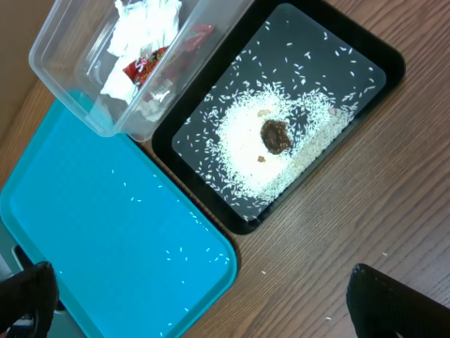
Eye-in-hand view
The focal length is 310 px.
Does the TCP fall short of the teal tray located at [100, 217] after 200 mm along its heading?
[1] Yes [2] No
1
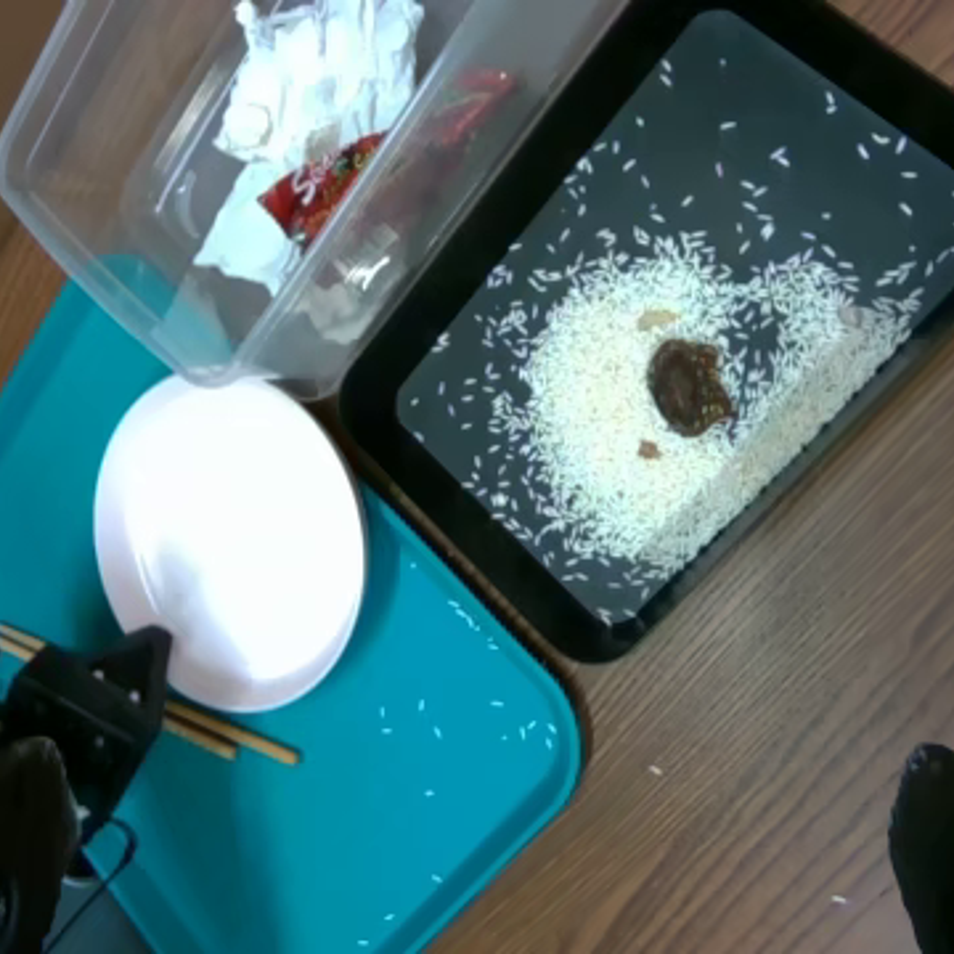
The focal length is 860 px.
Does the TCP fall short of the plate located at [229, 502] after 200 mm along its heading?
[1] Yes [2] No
1
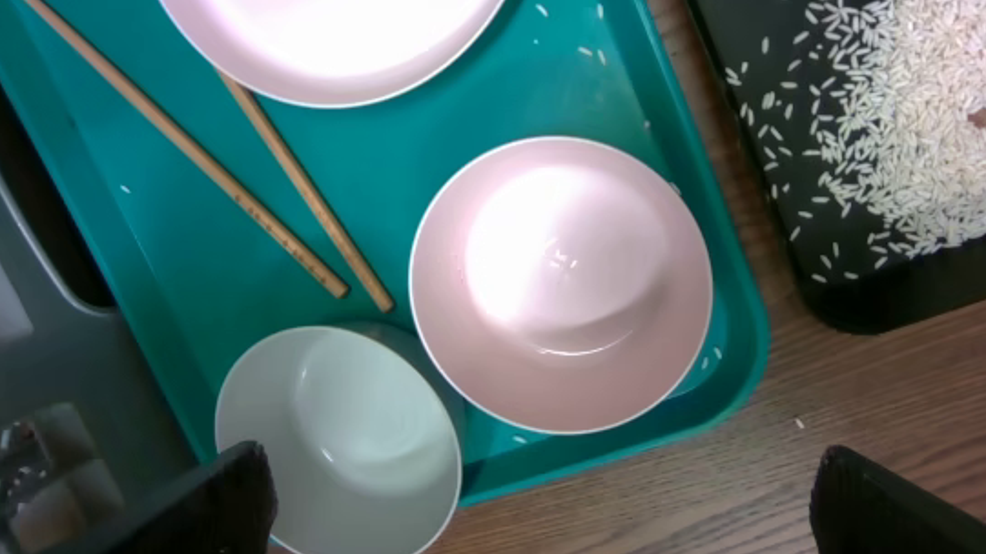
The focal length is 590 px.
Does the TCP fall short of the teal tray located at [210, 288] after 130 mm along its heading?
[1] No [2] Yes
2
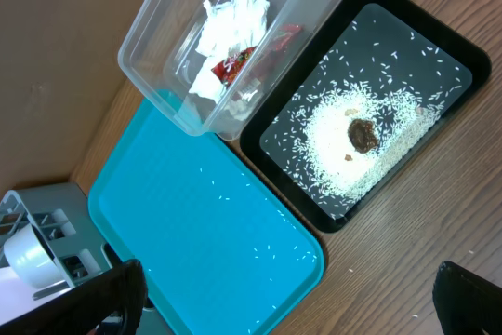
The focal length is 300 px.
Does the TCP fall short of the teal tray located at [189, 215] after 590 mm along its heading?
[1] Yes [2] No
2
